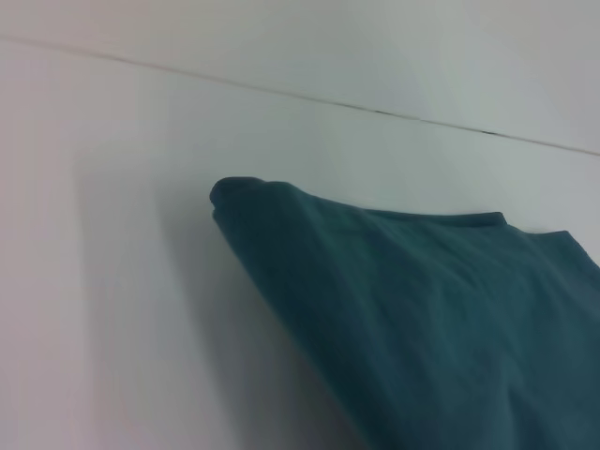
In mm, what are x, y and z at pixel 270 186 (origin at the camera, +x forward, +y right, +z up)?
(281, -11, 21)

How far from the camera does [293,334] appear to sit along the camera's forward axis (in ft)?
0.848

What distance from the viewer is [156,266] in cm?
24.1

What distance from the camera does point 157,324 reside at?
0.229 m

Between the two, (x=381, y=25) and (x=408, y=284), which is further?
(x=381, y=25)

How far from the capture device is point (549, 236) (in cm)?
40.4

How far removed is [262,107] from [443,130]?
0.488ft

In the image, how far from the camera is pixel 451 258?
33.5 centimetres

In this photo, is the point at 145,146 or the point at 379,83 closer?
the point at 145,146

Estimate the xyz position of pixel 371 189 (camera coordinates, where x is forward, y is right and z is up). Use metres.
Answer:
(0.334, 0.046, 0.022)

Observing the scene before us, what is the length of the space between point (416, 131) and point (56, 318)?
0.263 metres

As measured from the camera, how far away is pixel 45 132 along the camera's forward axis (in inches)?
9.67

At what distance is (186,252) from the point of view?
0.824 ft

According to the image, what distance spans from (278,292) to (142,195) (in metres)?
0.075

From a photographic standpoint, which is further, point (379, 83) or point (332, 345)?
point (379, 83)

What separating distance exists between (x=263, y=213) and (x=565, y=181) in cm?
29.6

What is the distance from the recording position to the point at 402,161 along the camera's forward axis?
362 millimetres

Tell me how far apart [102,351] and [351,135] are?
0.658 ft

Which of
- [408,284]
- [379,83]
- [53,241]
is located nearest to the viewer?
[53,241]

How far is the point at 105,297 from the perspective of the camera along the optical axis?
22.4cm

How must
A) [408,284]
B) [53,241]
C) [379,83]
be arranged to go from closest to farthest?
[53,241] < [408,284] < [379,83]

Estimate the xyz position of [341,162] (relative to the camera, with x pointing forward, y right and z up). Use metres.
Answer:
(0.332, 0.028, 0.038)

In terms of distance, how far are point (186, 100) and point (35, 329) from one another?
14.0 cm
